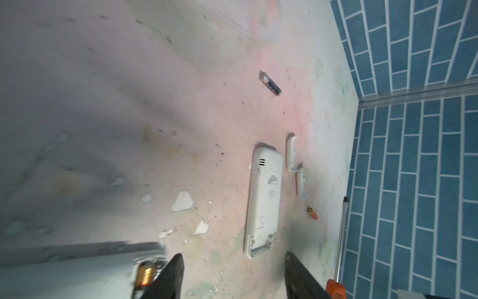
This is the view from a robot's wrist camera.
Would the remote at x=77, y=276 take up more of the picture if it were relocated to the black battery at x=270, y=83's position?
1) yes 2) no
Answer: 2
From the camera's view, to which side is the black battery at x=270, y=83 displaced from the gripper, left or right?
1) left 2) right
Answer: 2
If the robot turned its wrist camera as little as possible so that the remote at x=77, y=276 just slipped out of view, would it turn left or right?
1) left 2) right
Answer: 2
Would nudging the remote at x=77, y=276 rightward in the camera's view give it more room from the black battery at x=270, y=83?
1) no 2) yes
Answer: 1
